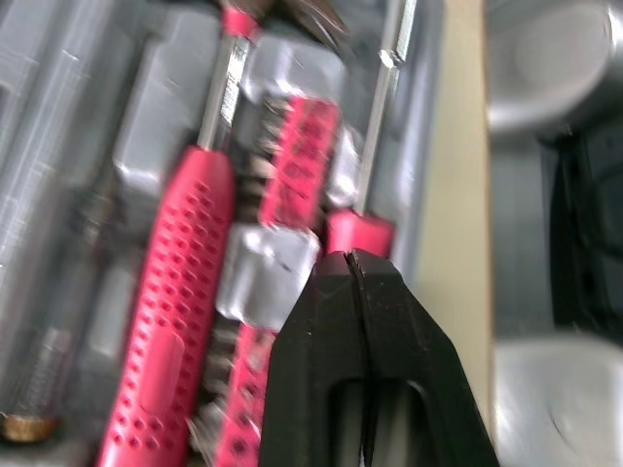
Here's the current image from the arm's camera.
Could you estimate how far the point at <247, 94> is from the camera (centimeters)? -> 13.4cm
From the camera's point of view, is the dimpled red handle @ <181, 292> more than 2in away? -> Yes
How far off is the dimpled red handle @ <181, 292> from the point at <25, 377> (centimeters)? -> 4.6cm
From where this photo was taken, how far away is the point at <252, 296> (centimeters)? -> 11.9cm
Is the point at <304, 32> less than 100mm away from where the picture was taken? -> No
